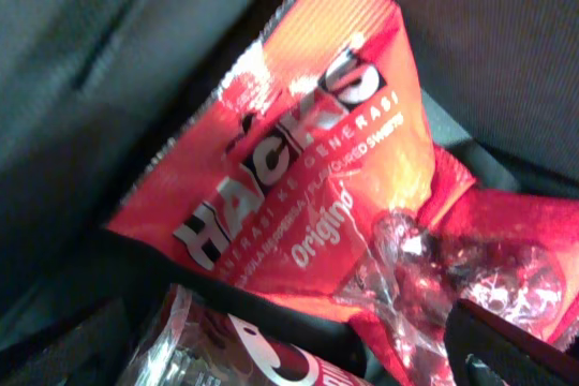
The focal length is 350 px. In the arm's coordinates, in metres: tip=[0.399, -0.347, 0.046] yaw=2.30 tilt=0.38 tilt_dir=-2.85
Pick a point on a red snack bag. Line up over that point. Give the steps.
Red snack bag: pixel (255, 204)
Going straight down, the gripper lands at: (273, 297)
Gap right in the image ≈ -0.004 m
Gap up in the image ≈ 0.028 m
Image right, in the arm's axes = (cos(yaw), sin(yaw)) = (cos(2.30), sin(2.30)) = (-0.666, 0.746)
Image up, in the arm's axes = (-sin(yaw), cos(yaw)) = (-0.746, -0.666)
Move = gap right × image right + gap up × image up = -0.004 × (-0.666, 0.746) + 0.028 × (-0.746, -0.666) = (-0.018, -0.022) m
New position = tip + move = (0.399, -0.347) + (-0.018, -0.022) = (0.381, -0.369) m
Length of the move = √((-0.018)² + (-0.022)²) = 0.028 m
Already lined up (within 0.02 m)? 0.028 ≥ 0.02, so no
